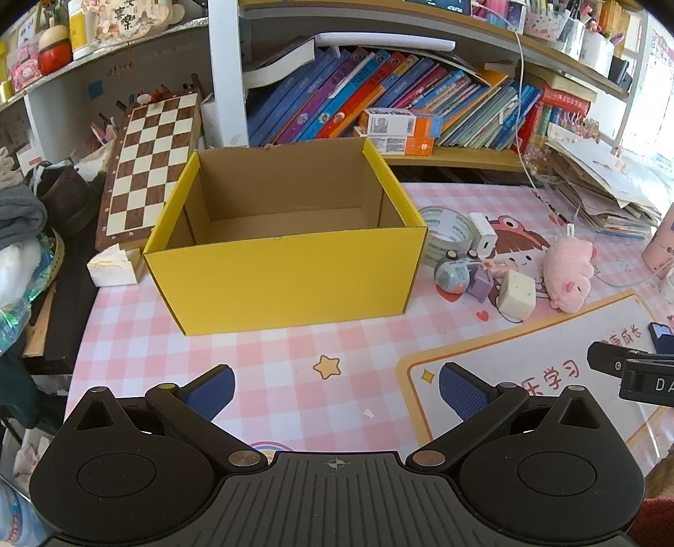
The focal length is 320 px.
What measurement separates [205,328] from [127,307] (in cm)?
13.0

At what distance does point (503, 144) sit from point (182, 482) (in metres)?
0.81

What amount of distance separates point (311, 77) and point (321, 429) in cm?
53.7

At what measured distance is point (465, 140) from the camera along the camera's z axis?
0.59m

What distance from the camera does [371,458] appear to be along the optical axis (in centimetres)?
6.1

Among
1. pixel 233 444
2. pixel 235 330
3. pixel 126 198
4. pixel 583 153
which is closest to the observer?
pixel 233 444

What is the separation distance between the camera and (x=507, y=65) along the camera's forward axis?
20.78 inches

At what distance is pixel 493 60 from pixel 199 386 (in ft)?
2.93

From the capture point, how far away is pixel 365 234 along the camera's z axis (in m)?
0.25

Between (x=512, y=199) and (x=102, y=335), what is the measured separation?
731mm

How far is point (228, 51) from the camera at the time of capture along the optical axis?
0.33 metres

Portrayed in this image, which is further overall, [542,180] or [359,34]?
[542,180]

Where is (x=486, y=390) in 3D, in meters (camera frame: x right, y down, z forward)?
(0.052, 0.035, 0.098)

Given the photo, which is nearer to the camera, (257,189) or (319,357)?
(319,357)

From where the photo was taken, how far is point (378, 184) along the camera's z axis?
0.36 meters

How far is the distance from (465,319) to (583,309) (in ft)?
0.70

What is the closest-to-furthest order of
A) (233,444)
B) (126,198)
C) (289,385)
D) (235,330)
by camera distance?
(233,444)
(289,385)
(235,330)
(126,198)

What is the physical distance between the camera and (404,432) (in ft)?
0.84

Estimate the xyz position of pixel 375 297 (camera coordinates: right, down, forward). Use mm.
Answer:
(37, 7, 314)

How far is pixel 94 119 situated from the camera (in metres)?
0.48

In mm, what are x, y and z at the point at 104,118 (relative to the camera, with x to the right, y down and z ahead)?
(-532, -394, 485)

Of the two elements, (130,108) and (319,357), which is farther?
(130,108)

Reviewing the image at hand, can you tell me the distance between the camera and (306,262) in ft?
0.86
